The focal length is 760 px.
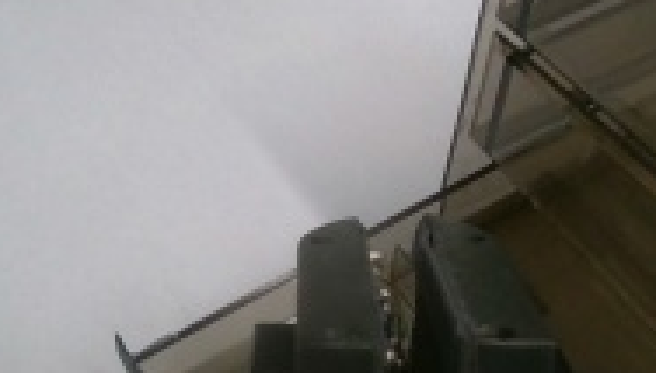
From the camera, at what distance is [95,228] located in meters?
0.204

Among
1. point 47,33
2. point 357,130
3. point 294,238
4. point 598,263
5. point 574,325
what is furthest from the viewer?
point 47,33

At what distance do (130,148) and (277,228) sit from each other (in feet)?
0.171

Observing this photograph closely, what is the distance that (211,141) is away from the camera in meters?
0.223

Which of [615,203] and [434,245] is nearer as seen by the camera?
[434,245]

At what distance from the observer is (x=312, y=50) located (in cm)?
24.9

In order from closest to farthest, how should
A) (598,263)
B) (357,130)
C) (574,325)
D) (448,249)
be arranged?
(448,249) → (598,263) → (574,325) → (357,130)

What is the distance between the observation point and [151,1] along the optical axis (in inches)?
10.35

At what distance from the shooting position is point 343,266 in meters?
0.100

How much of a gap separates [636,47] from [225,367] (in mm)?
112

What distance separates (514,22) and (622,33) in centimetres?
2.6

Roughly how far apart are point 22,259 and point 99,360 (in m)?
0.038

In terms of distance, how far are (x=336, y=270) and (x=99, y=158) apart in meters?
0.139

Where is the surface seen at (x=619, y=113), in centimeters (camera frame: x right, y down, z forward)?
(5.0, -1.2, 13.1)

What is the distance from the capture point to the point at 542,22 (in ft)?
0.453

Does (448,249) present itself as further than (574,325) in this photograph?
No

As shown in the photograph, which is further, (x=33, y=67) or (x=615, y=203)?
(x=33, y=67)

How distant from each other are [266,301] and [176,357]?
0.086 ft

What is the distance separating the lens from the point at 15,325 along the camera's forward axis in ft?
0.606

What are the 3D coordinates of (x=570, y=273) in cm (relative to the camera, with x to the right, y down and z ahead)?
(5.9, 2.1, 18.3)

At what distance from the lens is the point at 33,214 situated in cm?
20.6

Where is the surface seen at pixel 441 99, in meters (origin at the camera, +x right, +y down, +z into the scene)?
(0.035, -0.026, 0.234)

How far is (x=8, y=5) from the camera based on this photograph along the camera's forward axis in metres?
0.261
